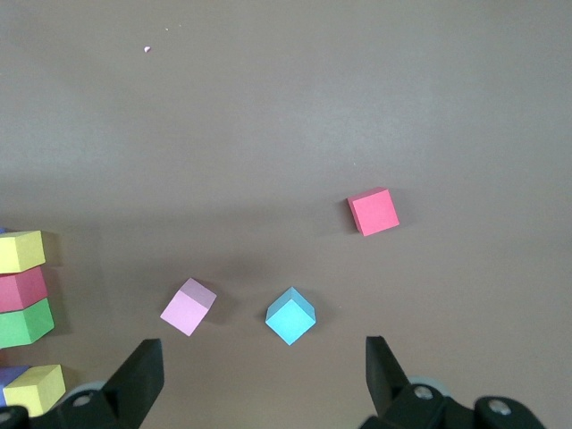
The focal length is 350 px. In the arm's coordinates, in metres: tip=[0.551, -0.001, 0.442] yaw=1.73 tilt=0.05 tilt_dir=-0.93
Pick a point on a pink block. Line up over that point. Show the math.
Pink block: pixel (372, 207)
Spot straight below the gripper: (289, 215)
Gap right in the picture: about 0.132 m
Gap up in the picture: about 0.018 m
Picture right, in the arm's axes = (cos(yaw), sin(yaw)) = (cos(1.73), sin(1.73)) = (-0.159, 0.987)
Picture up, in the arm's axes = (-sin(yaw), cos(yaw)) = (-0.987, -0.159)
Move = gap right * picture right + gap up * picture up = 0.132 * (-0.159, 0.987) + 0.018 * (-0.987, -0.159) = (-0.039, 0.127) m
New position = tip + move = (0.551, -0.001) + (-0.039, 0.127) = (0.512, 0.126) m
Distance to move = sqrt((-0.039)^2 + 0.127^2) = 0.133 m
Lined up before the move (within 0.02 m)? 0.133 >= 0.02, so no
